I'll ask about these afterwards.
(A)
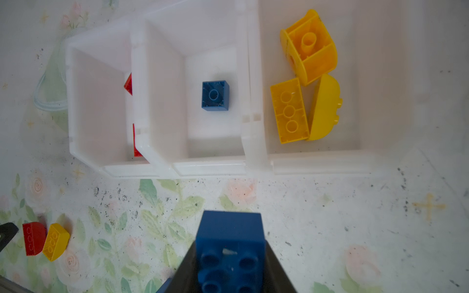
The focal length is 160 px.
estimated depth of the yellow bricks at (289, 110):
19 cm
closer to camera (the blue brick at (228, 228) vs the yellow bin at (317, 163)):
the blue brick
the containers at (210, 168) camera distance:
20 cm
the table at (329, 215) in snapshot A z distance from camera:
20 cm
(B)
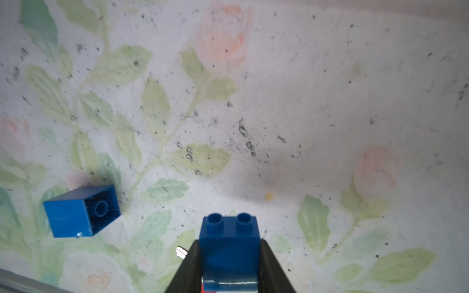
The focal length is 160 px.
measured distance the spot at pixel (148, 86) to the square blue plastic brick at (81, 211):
11 cm
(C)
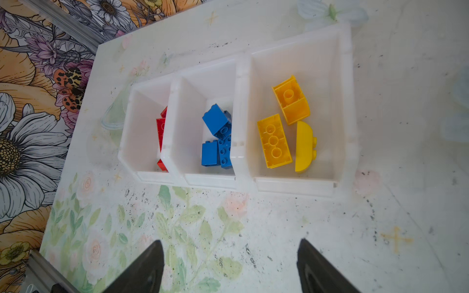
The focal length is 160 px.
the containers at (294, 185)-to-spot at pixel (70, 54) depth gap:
39 cm
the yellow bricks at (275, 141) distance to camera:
22 cm
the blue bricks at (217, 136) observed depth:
26 cm
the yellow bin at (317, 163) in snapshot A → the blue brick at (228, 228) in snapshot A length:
12 cm
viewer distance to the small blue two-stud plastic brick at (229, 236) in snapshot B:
8 cm
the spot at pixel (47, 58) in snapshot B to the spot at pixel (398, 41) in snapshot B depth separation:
3 cm
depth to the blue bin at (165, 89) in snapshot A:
20 cm
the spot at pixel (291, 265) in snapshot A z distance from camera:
21 cm
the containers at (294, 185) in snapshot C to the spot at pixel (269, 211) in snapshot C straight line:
7 cm
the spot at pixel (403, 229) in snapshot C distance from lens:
18 cm
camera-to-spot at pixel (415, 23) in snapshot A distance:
11 cm
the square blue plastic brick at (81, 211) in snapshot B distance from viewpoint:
13 cm
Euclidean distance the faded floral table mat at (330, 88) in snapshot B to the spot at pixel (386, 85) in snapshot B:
4 cm
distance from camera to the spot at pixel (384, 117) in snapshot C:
21 cm
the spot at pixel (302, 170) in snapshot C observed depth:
21 cm
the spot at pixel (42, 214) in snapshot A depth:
36 cm
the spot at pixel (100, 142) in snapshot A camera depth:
24 cm
